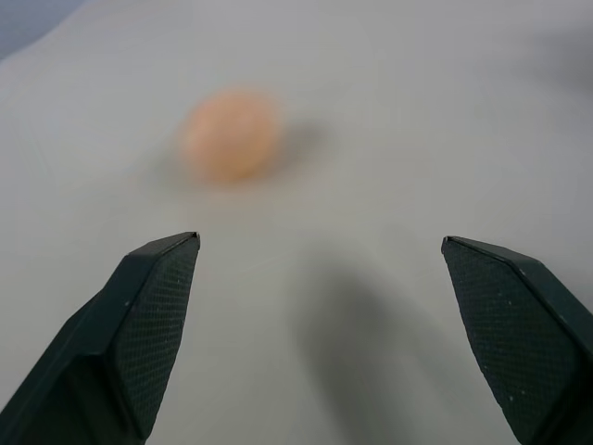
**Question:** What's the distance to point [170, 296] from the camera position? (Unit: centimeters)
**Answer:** 8.0 cm

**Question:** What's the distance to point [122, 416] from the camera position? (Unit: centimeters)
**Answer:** 6.1 cm

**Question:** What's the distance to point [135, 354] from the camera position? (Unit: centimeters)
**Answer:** 6.3 cm

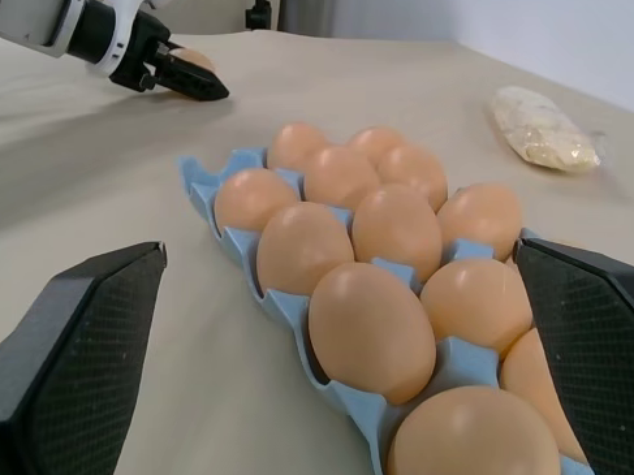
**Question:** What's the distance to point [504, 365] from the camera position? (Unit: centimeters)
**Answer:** 20.3 cm

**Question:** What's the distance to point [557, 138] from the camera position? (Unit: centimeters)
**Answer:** 43.1 cm

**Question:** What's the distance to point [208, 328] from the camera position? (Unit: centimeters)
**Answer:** 23.8 cm

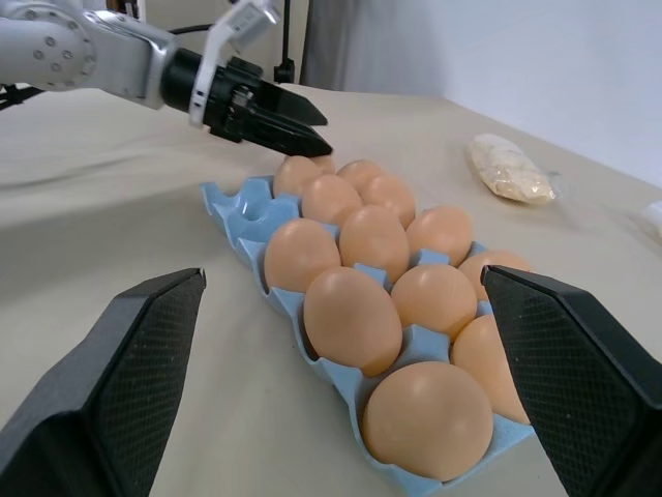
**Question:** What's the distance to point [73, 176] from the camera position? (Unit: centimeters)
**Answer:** 35.6 cm

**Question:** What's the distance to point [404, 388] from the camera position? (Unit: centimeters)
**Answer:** 15.8 cm

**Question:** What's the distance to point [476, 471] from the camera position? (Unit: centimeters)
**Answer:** 16.7 cm

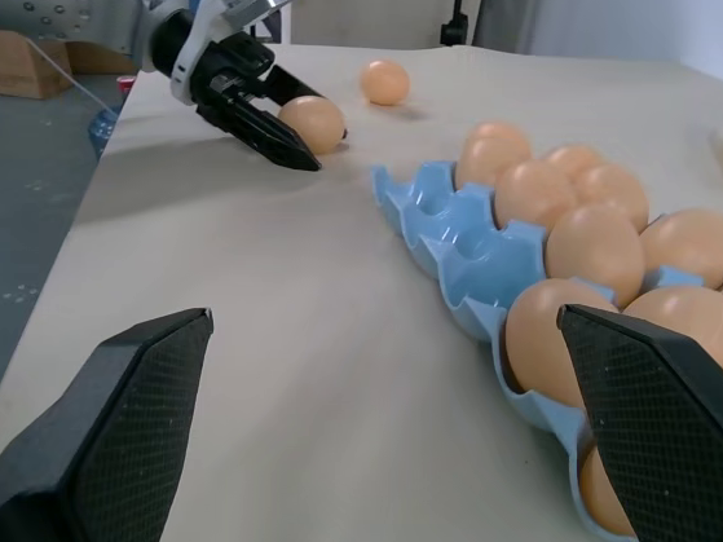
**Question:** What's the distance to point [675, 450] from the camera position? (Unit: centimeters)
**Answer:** 6.7 cm

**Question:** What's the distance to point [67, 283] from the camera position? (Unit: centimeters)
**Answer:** 25.2 cm

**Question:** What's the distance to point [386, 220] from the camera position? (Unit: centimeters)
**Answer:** 33.0 cm

